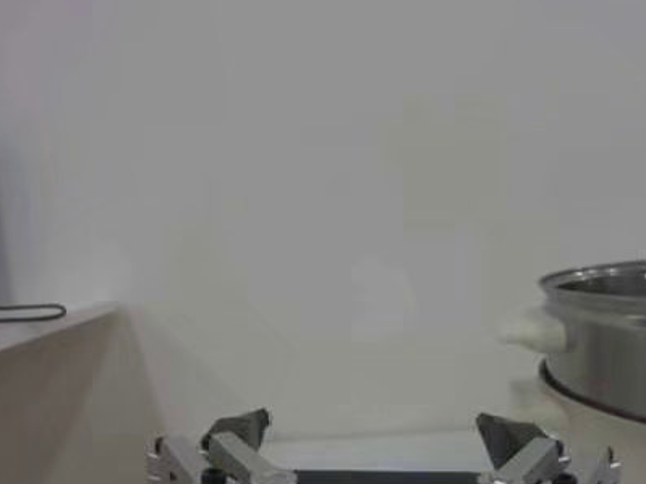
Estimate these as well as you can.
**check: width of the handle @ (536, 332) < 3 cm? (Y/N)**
N

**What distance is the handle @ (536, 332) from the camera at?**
370 mm

